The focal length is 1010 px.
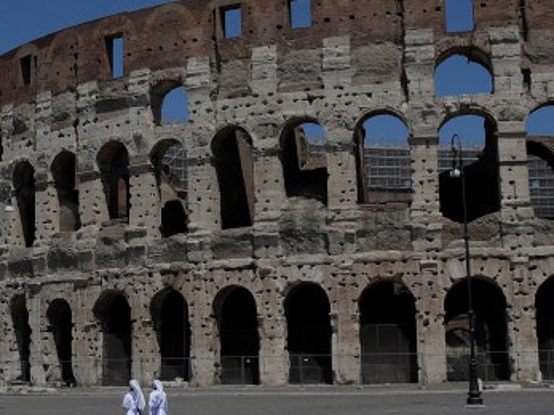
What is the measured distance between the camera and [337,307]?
33032 millimetres

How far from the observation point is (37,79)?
40454mm

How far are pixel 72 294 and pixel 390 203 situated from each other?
488 inches

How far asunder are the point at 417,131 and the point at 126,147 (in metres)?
10.7

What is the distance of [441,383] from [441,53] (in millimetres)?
10812

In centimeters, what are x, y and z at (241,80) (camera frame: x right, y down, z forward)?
(-124, -446, 3540)

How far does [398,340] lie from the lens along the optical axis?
110ft

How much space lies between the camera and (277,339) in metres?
33.4

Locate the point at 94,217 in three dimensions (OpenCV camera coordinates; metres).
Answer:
(-6.82, 0.39, 37.40)

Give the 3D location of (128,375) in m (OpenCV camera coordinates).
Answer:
(-5.37, 6.11, 36.14)

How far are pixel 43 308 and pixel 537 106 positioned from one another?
19.3 meters

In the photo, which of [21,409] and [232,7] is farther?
[232,7]

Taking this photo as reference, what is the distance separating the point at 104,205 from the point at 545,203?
26.8 meters

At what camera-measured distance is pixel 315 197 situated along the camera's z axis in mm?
35745

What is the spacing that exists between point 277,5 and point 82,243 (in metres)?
11.3

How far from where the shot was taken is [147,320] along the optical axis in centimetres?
3525

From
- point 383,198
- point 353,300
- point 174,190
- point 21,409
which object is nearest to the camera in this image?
point 21,409

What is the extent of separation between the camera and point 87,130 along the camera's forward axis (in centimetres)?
3812

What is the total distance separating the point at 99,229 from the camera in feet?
123

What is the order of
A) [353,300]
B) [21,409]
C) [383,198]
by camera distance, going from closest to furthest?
1. [21,409]
2. [353,300]
3. [383,198]

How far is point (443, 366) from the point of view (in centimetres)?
3214
